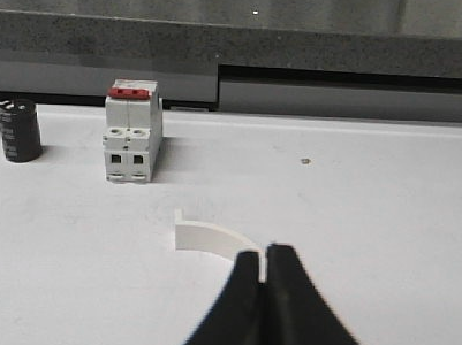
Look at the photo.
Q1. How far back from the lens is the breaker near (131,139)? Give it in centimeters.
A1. 44.6 centimetres

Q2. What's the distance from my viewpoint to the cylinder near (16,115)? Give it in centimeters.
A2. 46.2 centimetres

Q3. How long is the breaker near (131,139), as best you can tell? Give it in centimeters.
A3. 8.2 centimetres

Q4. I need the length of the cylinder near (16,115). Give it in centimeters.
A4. 5.3 centimetres

